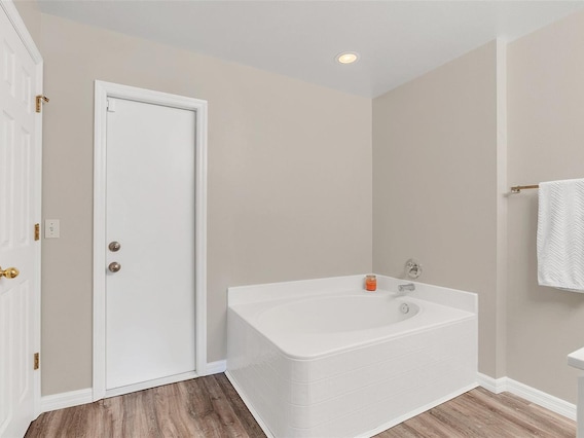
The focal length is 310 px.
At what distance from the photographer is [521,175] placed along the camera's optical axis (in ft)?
6.83

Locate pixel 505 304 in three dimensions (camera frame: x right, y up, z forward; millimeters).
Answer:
(1433, -576, 2127)

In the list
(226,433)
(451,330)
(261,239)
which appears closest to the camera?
(226,433)

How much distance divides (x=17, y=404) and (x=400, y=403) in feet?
6.47

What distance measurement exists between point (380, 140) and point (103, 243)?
2.46m

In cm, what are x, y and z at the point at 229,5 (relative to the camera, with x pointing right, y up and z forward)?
(-35, 121, 178)

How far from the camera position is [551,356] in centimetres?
192

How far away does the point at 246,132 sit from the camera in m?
2.46

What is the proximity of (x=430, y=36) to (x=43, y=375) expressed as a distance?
126 inches

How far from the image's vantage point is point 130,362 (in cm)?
211

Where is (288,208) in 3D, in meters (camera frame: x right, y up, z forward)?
(-0.03, 0.09, 2.64)

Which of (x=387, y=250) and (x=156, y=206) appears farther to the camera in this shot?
(x=387, y=250)

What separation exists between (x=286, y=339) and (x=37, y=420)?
4.91 feet

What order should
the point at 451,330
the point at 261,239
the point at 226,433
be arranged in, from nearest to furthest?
the point at 226,433 → the point at 451,330 → the point at 261,239

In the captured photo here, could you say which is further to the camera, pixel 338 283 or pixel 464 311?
pixel 338 283

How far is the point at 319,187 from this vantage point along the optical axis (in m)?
2.81

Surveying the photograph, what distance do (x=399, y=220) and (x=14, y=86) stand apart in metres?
2.70

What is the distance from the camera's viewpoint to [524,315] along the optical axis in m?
2.04

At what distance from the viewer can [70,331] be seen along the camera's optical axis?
1.89m

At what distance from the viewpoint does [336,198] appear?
2896 mm

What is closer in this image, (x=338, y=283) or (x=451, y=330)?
(x=451, y=330)

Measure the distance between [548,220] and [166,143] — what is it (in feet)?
8.23

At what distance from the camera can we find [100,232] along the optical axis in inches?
77.5
